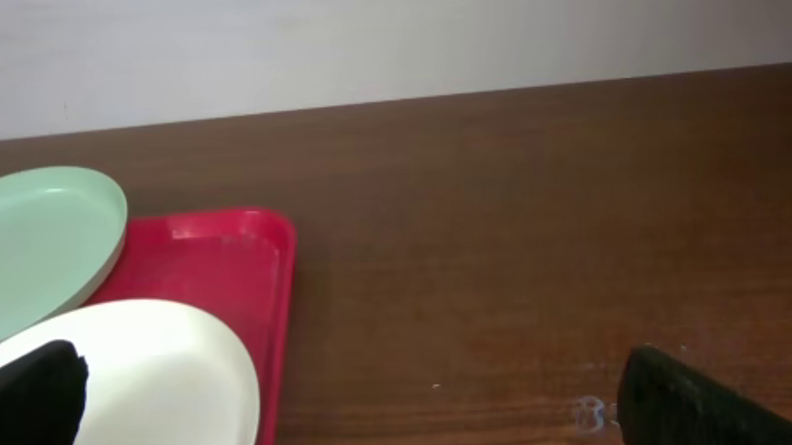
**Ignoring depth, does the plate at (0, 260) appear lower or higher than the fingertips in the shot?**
Higher.

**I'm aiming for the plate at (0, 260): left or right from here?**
Left.

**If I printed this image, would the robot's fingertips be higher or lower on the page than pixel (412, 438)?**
Higher.

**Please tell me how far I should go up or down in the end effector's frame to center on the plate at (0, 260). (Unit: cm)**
17 cm down.

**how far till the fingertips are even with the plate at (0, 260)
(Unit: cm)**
Approximately 28 cm.

